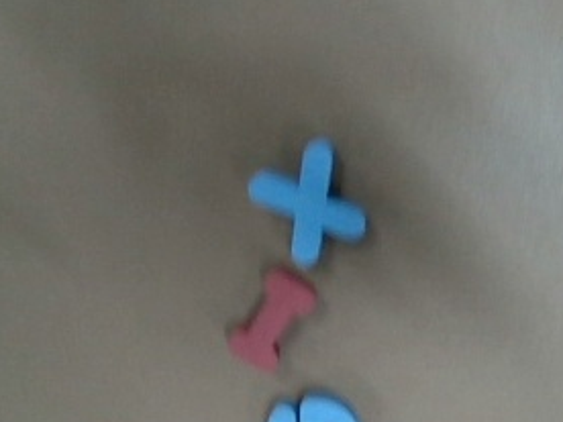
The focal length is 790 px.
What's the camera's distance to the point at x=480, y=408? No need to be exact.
25cm
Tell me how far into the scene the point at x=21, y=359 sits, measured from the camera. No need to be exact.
27cm
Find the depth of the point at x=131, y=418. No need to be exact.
27cm
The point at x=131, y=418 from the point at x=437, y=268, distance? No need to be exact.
11cm
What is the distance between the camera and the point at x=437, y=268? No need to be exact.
24cm
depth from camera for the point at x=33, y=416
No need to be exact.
27cm
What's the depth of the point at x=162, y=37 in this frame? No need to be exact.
24cm
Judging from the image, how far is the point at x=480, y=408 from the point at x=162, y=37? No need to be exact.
15cm
